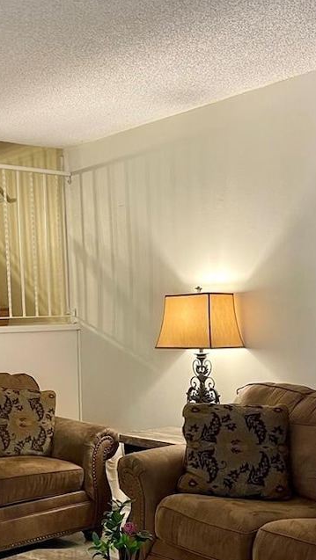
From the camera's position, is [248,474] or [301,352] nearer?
[248,474]

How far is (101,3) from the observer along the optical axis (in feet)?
10.4

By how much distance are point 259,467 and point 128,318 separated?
208 centimetres

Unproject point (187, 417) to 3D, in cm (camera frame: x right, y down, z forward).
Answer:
(14, 65, 370)

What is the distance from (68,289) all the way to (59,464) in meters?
1.84

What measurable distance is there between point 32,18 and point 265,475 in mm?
2192

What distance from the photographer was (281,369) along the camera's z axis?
427 cm

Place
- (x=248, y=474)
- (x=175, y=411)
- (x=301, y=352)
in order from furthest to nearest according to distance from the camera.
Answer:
1. (x=175, y=411)
2. (x=301, y=352)
3. (x=248, y=474)

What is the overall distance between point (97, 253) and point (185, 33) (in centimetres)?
236

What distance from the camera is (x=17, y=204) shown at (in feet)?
19.9

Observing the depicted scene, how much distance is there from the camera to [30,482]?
4127 millimetres

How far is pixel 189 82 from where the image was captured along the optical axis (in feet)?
14.0

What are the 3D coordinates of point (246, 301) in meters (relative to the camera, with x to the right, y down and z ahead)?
(0.51, 0.13, 4.49)

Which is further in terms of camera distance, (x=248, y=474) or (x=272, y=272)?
(x=272, y=272)

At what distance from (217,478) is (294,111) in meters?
1.98

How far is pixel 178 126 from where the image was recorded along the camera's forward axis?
4970 millimetres

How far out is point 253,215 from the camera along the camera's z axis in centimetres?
446

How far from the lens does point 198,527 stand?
10.7 ft

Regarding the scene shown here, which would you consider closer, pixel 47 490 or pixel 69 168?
pixel 47 490

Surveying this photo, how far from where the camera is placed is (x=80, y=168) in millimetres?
5809

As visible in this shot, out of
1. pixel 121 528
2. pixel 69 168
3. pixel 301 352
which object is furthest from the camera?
pixel 69 168

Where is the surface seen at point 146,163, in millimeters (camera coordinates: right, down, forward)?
(-77, -753, 5219)

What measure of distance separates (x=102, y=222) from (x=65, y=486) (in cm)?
205
